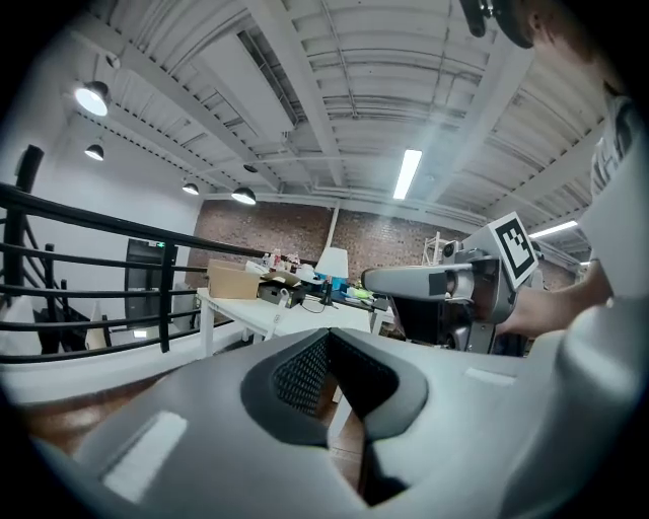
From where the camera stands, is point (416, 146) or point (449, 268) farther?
point (416, 146)

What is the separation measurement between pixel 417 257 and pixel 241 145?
14.568 ft

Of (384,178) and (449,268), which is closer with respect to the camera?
(449,268)

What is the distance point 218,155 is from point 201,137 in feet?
2.539

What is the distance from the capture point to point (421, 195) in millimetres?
3053

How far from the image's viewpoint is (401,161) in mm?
2311

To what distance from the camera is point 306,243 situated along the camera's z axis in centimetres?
380.2

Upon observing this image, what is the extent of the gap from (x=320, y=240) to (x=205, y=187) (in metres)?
5.367

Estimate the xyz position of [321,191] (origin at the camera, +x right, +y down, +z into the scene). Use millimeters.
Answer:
(-79, -1487, 3451)

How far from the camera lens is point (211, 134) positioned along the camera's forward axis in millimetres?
1869

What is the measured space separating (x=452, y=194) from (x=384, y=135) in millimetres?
2080

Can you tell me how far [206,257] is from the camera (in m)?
4.683

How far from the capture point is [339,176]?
2894mm

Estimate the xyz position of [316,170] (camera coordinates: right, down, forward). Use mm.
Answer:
(-190, -1882, 3202)

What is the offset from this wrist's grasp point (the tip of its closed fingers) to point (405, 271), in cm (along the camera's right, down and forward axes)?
(6.6, -3.8, 2.2)

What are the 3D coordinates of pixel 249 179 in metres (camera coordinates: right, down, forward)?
(-2.419, -2.387, 4.353)

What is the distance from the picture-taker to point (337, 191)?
3.236 metres

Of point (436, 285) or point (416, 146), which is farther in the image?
point (416, 146)

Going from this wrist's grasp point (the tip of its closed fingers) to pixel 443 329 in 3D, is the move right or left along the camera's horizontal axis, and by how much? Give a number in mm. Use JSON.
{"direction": "right", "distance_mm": 132}

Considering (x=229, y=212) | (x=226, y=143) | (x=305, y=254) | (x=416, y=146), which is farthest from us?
(x=229, y=212)

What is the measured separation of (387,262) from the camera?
3.258m

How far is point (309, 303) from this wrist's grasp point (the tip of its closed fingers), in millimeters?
831

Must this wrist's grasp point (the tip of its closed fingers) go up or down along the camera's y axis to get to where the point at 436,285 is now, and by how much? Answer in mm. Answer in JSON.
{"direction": "up", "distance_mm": 25}

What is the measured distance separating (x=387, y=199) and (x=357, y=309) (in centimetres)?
284.9

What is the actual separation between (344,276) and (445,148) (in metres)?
2.488

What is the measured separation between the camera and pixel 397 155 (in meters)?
2.202

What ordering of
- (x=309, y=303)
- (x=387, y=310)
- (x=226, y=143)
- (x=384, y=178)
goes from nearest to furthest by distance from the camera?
1. (x=309, y=303)
2. (x=387, y=310)
3. (x=226, y=143)
4. (x=384, y=178)
